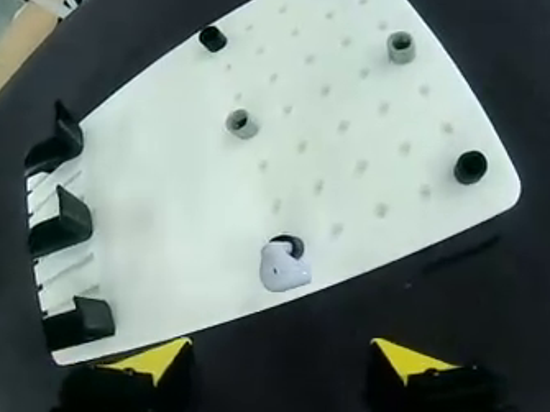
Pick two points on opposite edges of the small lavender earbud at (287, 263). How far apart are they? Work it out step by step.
Real size ≈ 1.7 cm
Endpoints: (260, 263), (307, 263)
Apparent size = 307 - 260 = 47 px
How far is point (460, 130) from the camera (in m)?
0.129
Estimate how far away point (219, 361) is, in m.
0.159
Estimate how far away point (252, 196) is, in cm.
15.6
